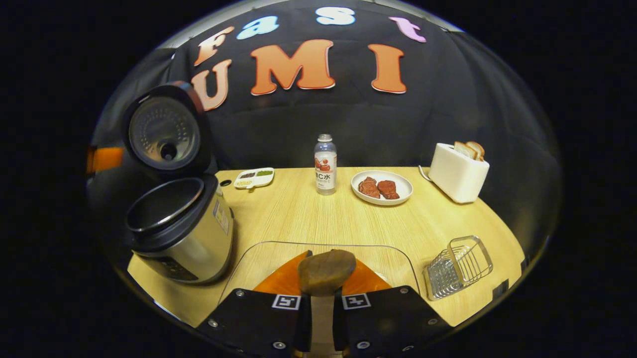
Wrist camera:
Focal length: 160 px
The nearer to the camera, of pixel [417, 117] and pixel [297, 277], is pixel [297, 277].
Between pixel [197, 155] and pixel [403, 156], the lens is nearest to pixel [197, 155].
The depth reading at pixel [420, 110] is 54.8 cm.
